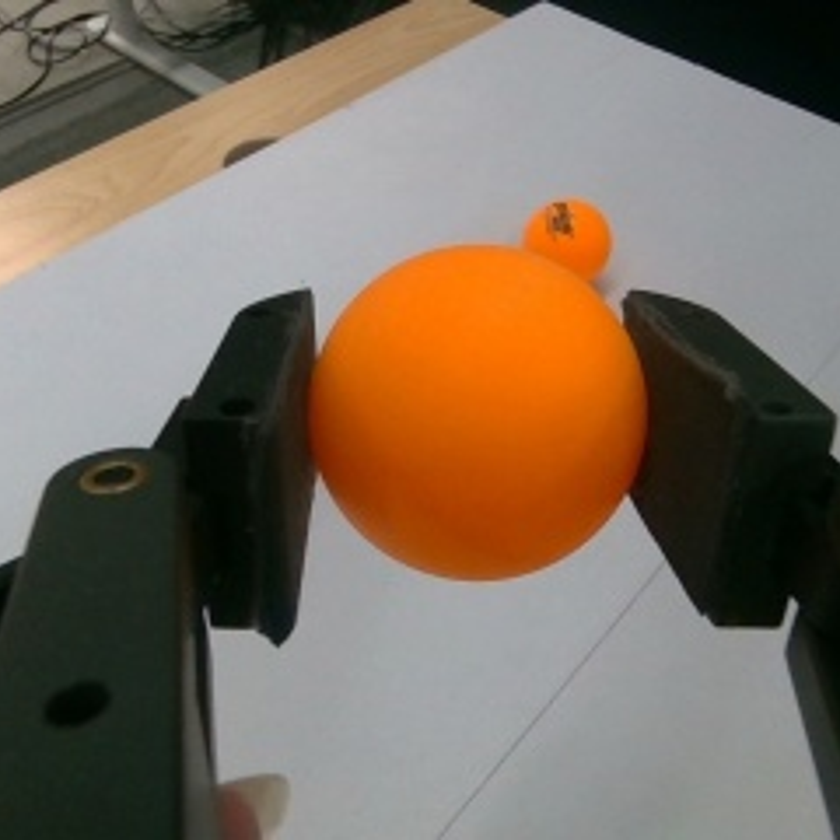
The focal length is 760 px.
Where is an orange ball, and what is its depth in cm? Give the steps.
Location: (565, 236)
Edge pixels: (536, 214), (608, 250)
Apparent span = sqrt((608 - 536)^2 + (250 - 214)^2) = 80 px
Real span: about 3.5 cm
Distance from the camera = focal length * real span / apparent span = 760 * 3.5 / 80 = 33.2 cm
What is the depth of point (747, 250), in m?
0.383
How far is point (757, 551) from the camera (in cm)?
8.4
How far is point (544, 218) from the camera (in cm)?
33.7
